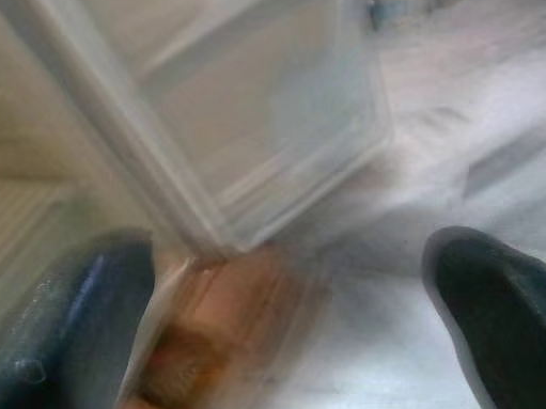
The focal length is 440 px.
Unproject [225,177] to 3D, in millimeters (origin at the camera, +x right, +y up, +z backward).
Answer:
(-80, 44, -730)

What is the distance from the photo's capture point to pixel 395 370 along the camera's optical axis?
792mm

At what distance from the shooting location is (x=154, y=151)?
64.7 cm

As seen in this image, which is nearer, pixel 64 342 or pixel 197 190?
pixel 64 342

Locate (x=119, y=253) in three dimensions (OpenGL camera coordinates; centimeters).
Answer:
(-2.9, -0.9, -8.1)

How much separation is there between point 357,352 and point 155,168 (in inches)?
20.45

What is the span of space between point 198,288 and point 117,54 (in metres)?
0.431

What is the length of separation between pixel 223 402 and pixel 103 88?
2.037ft

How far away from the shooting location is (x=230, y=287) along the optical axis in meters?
0.812

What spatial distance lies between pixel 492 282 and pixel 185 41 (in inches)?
22.58

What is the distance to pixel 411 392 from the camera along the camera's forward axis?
756 millimetres

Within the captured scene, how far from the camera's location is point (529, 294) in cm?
6.9

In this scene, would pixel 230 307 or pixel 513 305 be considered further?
pixel 230 307

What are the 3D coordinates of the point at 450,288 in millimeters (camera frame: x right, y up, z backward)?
(37, -18, -90)

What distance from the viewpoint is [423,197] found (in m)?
1.047

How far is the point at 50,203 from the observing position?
70.2 cm

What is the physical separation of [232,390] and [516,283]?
0.868m

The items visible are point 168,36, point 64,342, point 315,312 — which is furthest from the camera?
point 315,312

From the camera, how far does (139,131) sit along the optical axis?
62.2 centimetres

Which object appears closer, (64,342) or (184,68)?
(64,342)

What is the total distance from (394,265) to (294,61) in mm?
488

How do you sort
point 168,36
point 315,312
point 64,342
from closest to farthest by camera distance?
1. point 64,342
2. point 168,36
3. point 315,312

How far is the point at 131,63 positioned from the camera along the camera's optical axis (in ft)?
1.855
